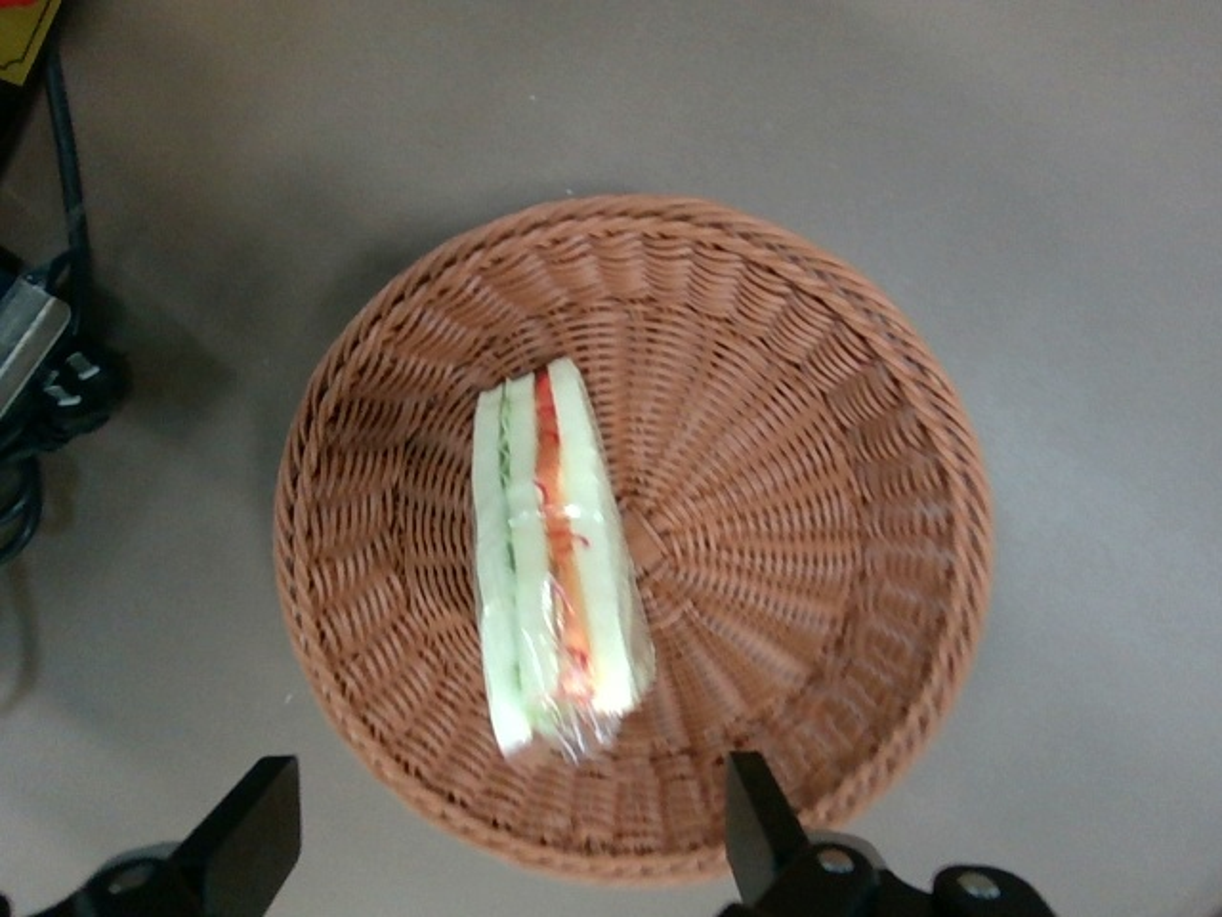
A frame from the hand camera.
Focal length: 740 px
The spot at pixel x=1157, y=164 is 0 mm above the table.
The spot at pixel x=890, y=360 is 58 mm above the table.
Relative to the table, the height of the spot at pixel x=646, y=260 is 38 mm.
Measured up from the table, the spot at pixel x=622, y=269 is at 32 mm.
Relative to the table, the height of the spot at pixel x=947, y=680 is 54 mm.
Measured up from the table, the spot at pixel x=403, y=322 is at 49 mm.
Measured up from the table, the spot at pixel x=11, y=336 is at 74 mm.
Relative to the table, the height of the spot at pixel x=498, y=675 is 119 mm.
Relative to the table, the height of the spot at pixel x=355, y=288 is 0 mm.
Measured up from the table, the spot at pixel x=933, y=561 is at 43 mm.
